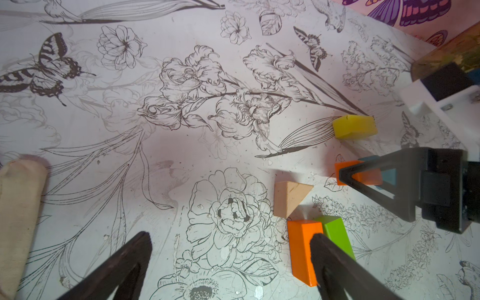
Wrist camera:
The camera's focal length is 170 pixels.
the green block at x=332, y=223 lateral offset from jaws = Right by 0.12 m.
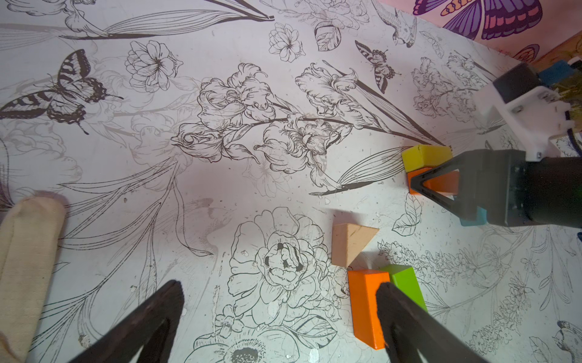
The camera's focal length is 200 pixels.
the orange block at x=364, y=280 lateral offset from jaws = Right by 0.08 m.
